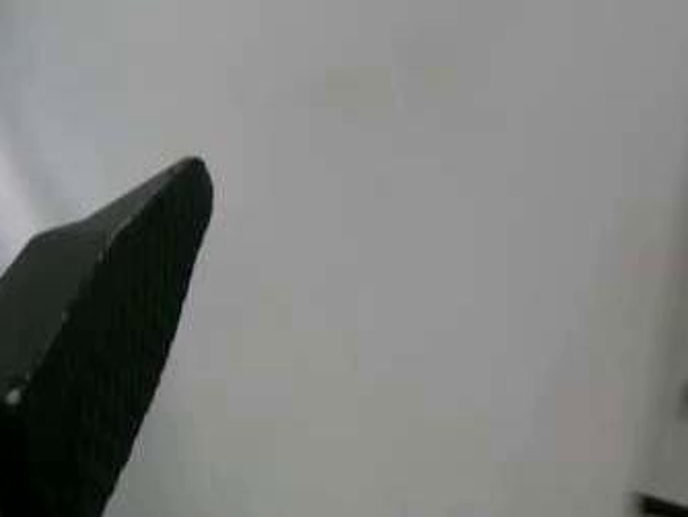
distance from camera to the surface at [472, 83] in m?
Around 0.397 m.

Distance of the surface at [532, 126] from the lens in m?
Around 0.400 m.

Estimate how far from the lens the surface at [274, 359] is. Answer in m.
Around 0.401 m.

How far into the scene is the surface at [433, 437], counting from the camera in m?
Around 0.406 m.

